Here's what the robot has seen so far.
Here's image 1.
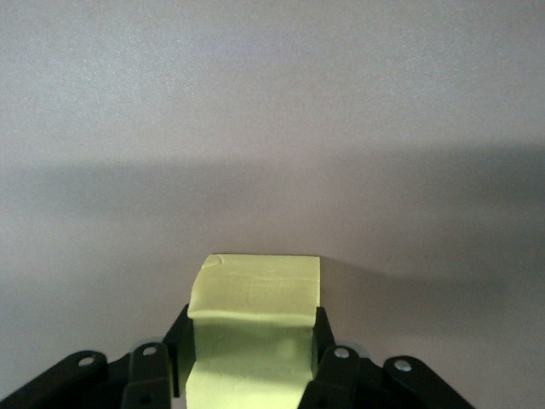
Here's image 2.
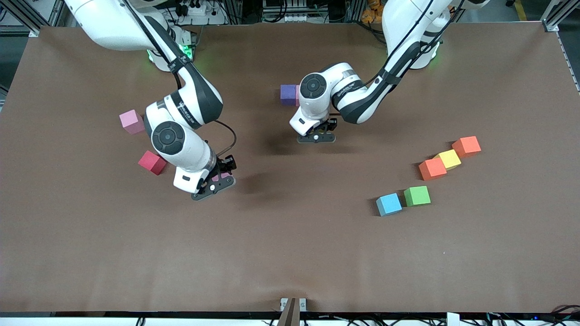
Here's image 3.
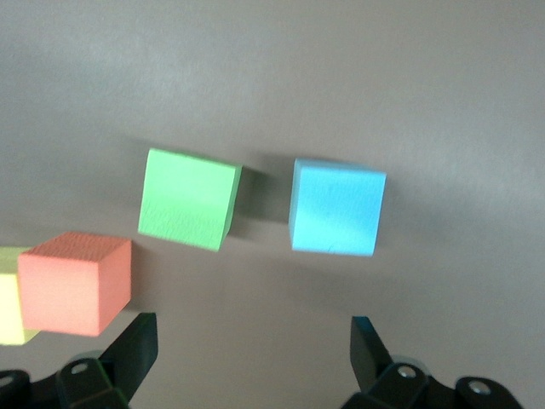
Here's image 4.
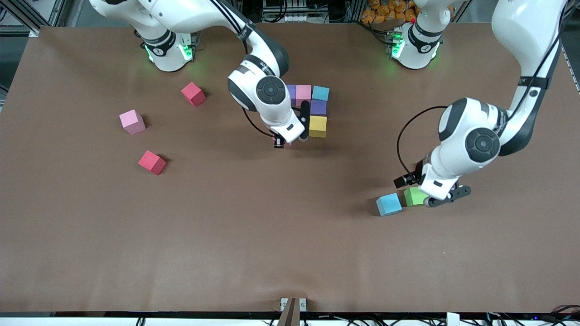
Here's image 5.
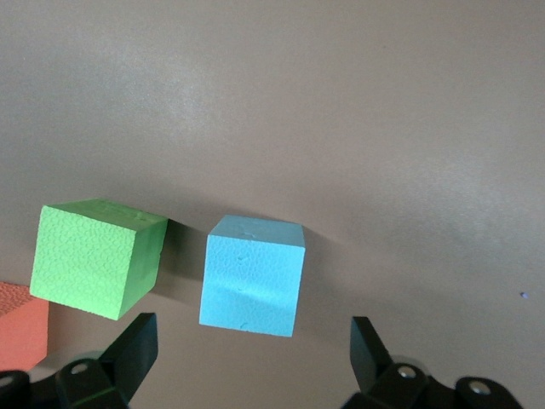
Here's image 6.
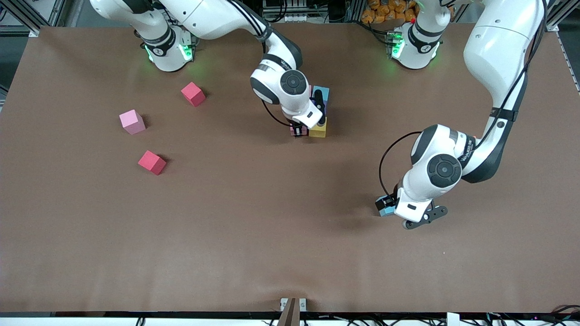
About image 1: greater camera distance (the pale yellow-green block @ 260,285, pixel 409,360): The pale yellow-green block @ 260,285
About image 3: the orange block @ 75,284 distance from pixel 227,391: 18.9 cm
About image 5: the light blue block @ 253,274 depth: 20.0 cm
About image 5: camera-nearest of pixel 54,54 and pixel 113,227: Pixel 113,227
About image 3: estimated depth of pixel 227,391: 33.6 cm
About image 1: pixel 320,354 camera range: 12.3 cm
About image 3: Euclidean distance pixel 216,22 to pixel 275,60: 5.4 cm
